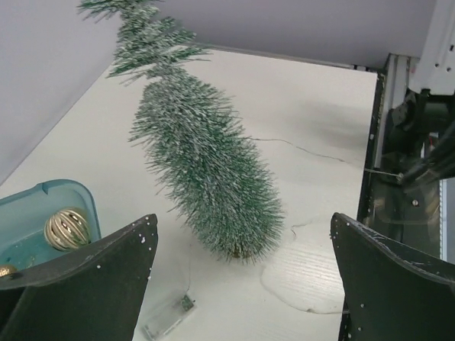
Consider two statements: the frosted tree located at (216, 178) is to the right of the pierced gold bauble located at (66, 229), and the frosted tree located at (216, 178) is to the left of the pierced gold bauble located at (66, 229). Which statement holds, the second claim or the first claim?
A: the second claim B: the first claim
-> B: the first claim
To line the frosted tree located at (216, 178) up vertically with the pierced gold bauble located at (66, 229) in the picture, must the frosted tree located at (216, 178) slide to the right?
A: yes B: no
-> B: no
Would the pierced gold bauble located at (66, 229) take up more of the picture if it were relocated to the frosted tree located at (216, 178)'s position?
A: yes B: no
-> A: yes
